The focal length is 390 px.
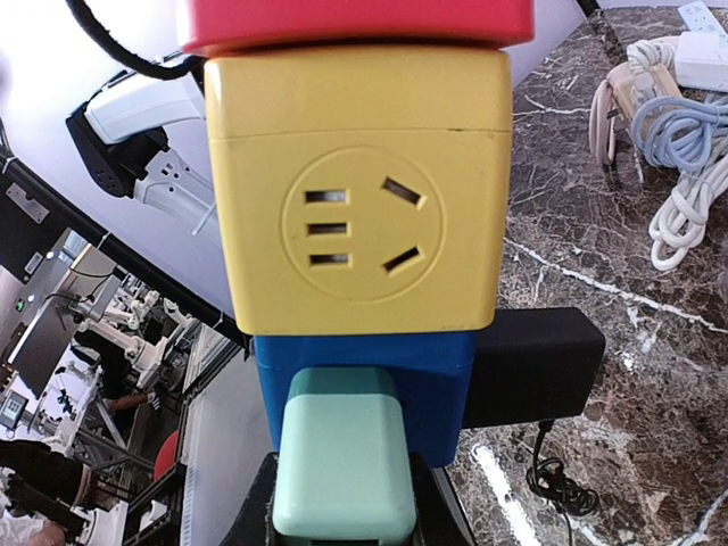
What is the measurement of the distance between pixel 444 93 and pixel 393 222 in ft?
0.08

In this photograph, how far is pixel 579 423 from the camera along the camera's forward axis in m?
0.24

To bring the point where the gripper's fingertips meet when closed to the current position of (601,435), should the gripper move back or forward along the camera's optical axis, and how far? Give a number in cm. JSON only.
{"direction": "forward", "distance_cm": 12.8}

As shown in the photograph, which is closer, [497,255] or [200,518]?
[497,255]

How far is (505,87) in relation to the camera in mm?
61

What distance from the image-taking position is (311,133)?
65 mm

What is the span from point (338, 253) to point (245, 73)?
0.04 m

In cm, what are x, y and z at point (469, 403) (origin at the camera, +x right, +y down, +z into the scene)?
(3.4, 3.8, 10.9)

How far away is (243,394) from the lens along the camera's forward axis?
2.143 ft

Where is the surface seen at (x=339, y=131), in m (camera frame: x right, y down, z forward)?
(-0.002, -0.025, 0.064)

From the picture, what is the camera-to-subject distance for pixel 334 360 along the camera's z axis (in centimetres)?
9.0

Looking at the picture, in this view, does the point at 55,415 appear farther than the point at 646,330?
Yes

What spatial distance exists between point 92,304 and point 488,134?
3.075 feet

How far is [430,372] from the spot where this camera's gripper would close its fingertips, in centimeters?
3.4

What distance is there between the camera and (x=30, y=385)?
0.61 metres

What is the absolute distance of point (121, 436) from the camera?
2901 mm

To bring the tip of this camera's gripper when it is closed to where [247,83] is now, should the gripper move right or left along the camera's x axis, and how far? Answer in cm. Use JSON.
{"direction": "left", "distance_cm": 1.9}

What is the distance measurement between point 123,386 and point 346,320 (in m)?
3.71

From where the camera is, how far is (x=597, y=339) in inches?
3.95

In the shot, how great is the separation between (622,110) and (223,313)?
0.74m

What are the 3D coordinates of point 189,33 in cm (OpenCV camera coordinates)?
(-2.7, -4.0, 5.2)

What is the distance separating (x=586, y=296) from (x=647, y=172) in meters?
0.15

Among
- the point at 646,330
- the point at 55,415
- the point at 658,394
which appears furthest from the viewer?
the point at 55,415

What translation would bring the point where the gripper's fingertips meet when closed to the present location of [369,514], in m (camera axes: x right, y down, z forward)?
(0.002, -0.010, -0.035)

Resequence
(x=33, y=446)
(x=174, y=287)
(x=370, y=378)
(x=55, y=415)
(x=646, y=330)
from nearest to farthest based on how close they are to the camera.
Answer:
(x=370, y=378), (x=646, y=330), (x=174, y=287), (x=33, y=446), (x=55, y=415)

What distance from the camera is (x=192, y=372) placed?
36.80 inches

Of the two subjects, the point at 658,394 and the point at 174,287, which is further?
the point at 174,287
